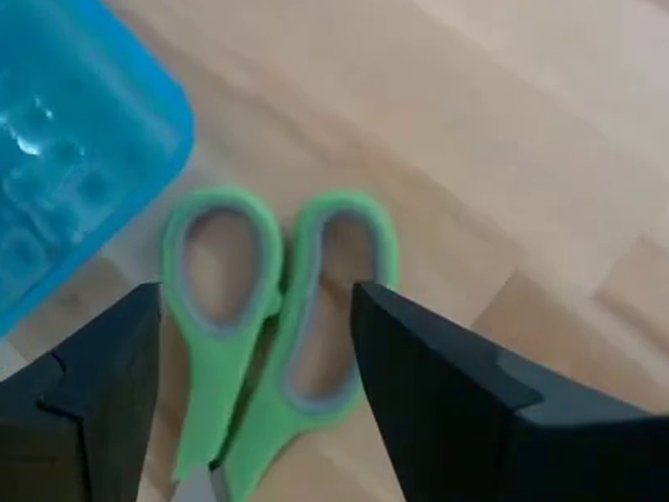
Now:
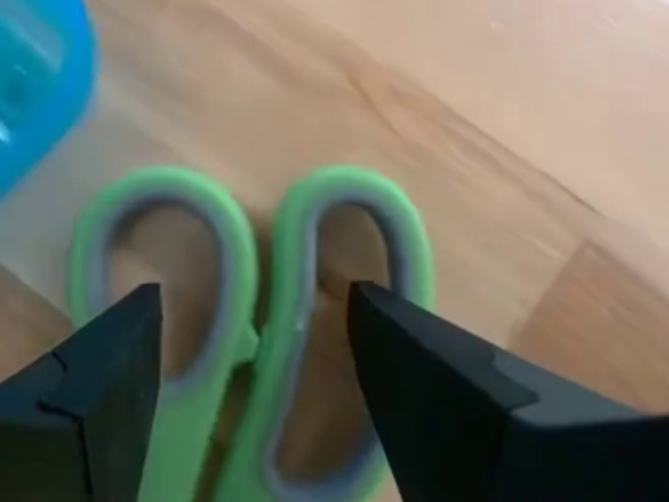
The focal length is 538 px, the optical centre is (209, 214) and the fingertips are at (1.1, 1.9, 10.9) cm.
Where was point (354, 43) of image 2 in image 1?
[360, 125]
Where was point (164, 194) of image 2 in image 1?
[224, 204]
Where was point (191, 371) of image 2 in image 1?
[237, 322]
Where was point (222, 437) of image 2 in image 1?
[255, 363]
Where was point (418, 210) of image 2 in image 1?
[393, 226]
